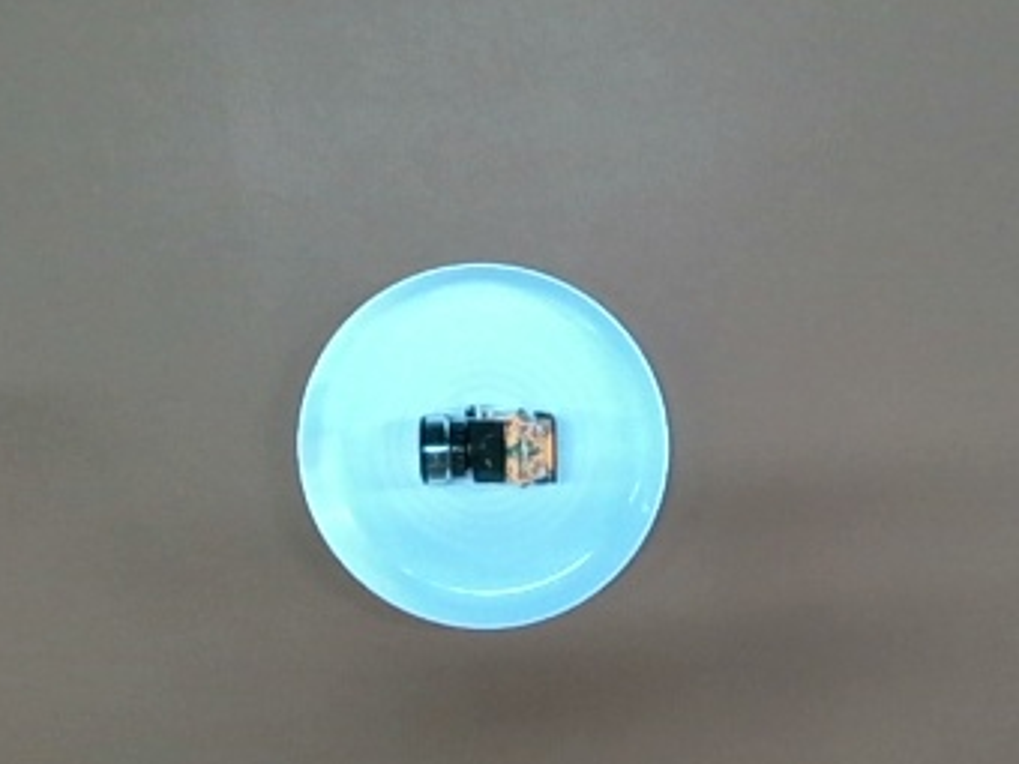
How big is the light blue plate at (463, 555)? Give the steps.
Actual span ≈ 18.4 cm
Opposite edges: (352, 315), (613, 575)
Apparent span = √((613 − 352)² + (575 − 315)²) = 368 px
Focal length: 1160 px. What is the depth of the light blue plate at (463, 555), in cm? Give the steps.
Distance from the camera = focal length × actual span ÷ apparent span = 1160 × 18.4 ÷ 368 = 58.0 cm
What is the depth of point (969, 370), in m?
0.602
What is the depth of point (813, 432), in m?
0.604
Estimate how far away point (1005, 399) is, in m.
0.606
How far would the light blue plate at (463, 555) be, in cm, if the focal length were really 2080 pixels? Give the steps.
Distance from the camera = focal length × actual span ÷ apparent span = 2080 × 18.4 ÷ 368 = 104.0 cm
